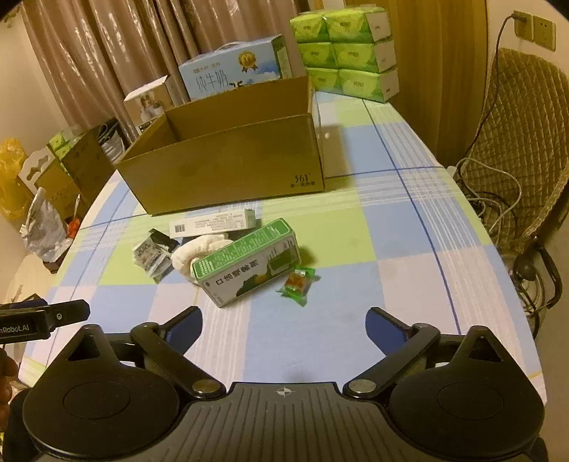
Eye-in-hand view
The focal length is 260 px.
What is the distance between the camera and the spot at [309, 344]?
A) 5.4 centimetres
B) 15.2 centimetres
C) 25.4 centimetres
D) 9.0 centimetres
C)
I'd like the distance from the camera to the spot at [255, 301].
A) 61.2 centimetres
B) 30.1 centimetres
B)
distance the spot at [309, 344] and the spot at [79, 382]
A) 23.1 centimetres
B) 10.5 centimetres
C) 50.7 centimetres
A)
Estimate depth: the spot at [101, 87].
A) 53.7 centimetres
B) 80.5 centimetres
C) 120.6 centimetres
C)
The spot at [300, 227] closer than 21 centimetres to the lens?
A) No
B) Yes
A)
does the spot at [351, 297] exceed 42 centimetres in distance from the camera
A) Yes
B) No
B)
